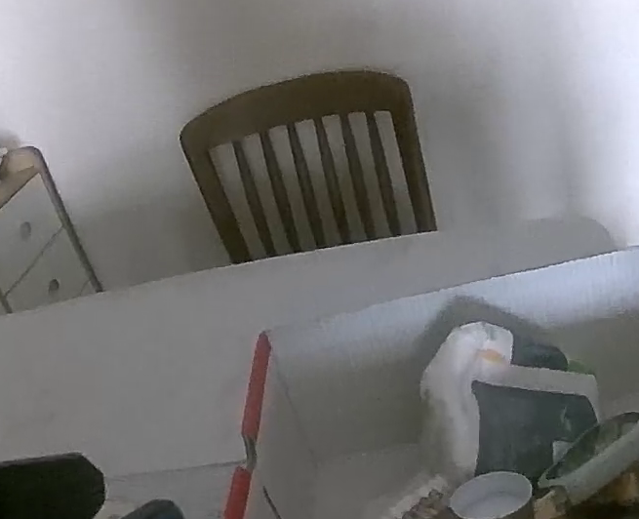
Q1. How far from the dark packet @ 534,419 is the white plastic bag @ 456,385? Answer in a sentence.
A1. A straight line from the white plastic bag @ 456,385 to the dark packet @ 534,419 would be 51 mm long.

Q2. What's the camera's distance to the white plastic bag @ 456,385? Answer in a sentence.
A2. Measured from the camera, the white plastic bag @ 456,385 is 367 mm away.

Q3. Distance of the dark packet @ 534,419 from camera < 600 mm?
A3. yes

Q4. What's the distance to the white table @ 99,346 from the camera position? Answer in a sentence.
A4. Looking through the camera, the white table @ 99,346 is about 730 mm away.

